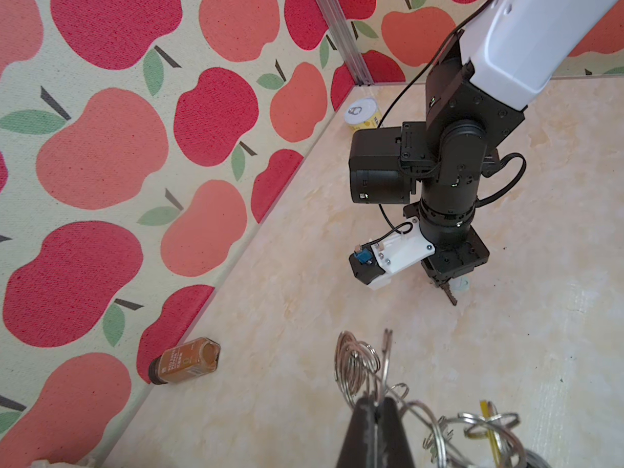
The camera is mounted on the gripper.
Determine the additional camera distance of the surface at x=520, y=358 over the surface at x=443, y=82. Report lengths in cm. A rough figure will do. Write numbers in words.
eleven centimetres
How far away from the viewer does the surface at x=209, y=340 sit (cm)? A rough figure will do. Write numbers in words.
sixty-one centimetres
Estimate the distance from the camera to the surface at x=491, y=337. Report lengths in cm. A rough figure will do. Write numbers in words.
forty centimetres
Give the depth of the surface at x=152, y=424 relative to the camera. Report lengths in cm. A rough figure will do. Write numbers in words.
sixty-two centimetres
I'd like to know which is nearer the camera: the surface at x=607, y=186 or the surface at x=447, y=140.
the surface at x=447, y=140
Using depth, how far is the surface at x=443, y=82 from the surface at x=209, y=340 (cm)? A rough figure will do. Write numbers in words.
fifty-two centimetres
